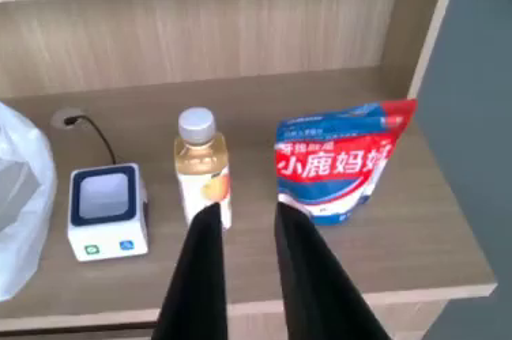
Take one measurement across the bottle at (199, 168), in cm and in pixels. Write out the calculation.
Real size ≈ 6.0 cm
Edges: (176, 171), (229, 166)
Size in the image = sqrt((229 - 176)^2 + (171 - 166)^2) = 53 px
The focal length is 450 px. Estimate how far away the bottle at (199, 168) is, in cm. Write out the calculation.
Depth = focal length * real size / size in the image = 450 * 6.0 / 53 = 50.9 cm
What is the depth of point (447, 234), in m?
0.590
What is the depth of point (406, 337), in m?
0.690
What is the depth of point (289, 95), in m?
0.793
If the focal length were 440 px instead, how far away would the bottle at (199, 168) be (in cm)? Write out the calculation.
Depth = focal length * real size / size in the image = 440 * 6.0 / 53 = 49.8 cm
